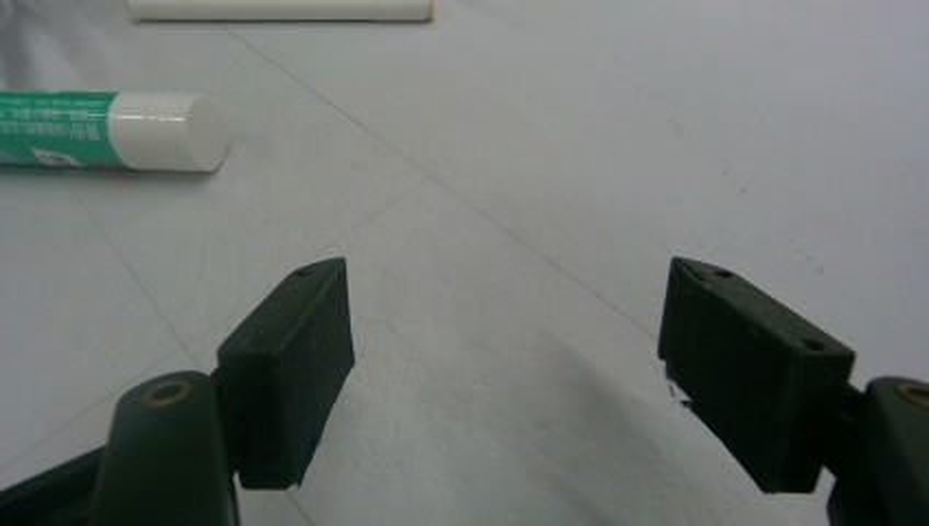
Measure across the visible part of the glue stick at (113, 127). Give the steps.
Actual span ≈ 2.4 cm
Endpoints: (113, 93), (113, 167)
Span in the image = 167 − 93 = 74 px
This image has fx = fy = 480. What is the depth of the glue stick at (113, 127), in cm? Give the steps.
Depth = focal length × actual span ÷ span in the image = 480 × 2.4 ÷ 74 = 15.6 cm
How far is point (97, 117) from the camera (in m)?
0.148
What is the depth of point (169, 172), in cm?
16.7
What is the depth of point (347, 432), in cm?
11.4
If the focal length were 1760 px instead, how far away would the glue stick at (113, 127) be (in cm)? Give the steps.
Depth = focal length × actual span ÷ span in the image = 1760 × 2.4 ÷ 74 = 57.1 cm
